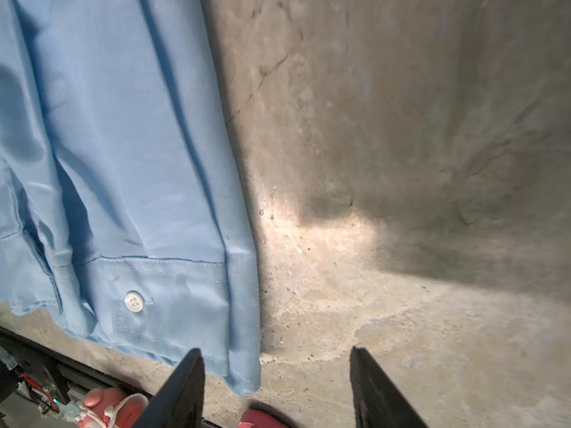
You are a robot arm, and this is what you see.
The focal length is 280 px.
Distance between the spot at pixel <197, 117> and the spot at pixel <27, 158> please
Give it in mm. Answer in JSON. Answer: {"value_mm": 97}
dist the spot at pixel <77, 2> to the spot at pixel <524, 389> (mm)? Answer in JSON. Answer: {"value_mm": 220}
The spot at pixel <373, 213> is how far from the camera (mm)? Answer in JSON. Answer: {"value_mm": 110}
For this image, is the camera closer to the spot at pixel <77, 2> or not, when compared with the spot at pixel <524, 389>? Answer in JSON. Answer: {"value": true}
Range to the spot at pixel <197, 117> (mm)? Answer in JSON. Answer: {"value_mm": 103}
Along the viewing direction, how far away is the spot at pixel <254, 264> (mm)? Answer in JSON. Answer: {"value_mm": 134}
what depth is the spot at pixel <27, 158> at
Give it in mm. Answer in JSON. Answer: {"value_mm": 130}
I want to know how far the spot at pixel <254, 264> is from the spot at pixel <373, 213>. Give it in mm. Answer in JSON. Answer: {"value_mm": 59}
